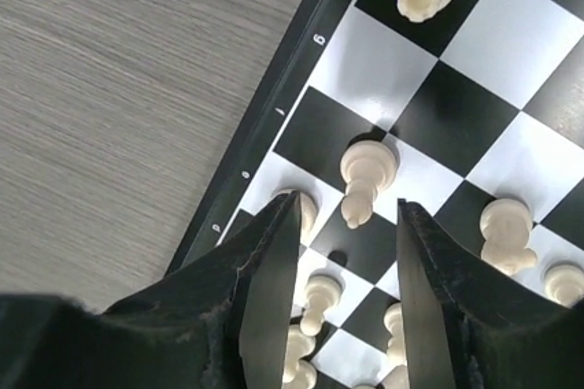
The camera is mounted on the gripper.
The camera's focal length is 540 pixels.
- From which side should air be blown at the board at (553,92) to move it away from the photo's middle, left or right?
- Left.
- Does a rightward nudge carry the board at (553,92) toward the centre or away from the centre of the image?
- Away from the centre.
